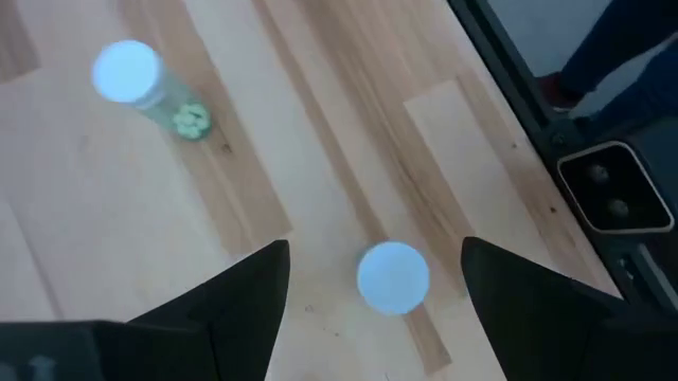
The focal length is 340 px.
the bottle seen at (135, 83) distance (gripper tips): 11.5 centimeters
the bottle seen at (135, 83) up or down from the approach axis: up
